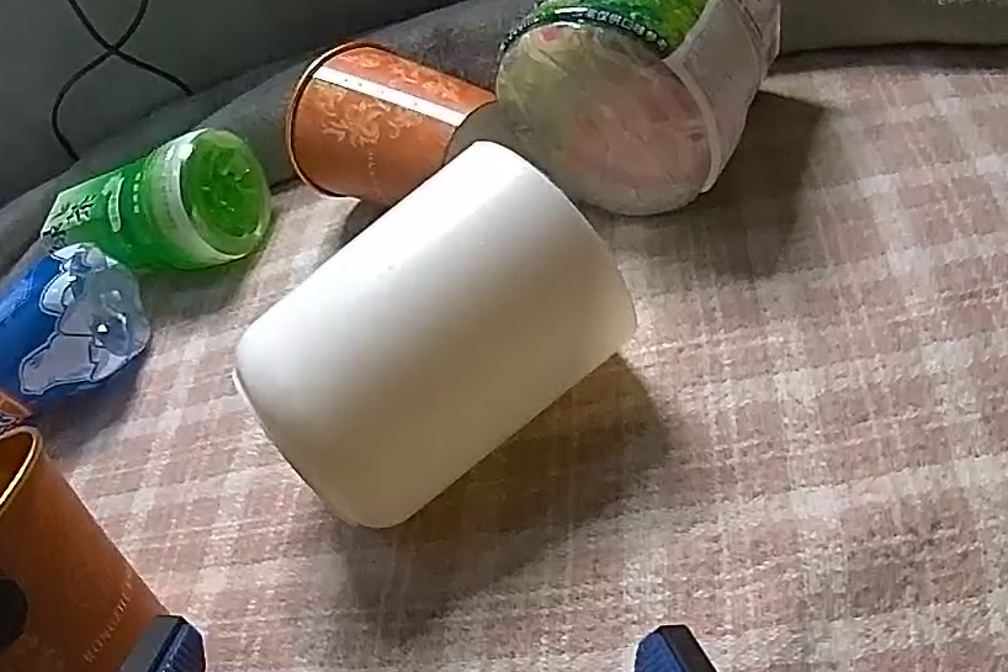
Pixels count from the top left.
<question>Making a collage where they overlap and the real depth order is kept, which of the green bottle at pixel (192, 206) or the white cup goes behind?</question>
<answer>the green bottle</answer>
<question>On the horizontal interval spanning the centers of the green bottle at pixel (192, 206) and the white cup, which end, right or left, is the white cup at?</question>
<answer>right</answer>
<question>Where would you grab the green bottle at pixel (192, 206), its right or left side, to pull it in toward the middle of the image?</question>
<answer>right</answer>
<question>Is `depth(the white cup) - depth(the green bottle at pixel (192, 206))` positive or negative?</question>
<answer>negative</answer>
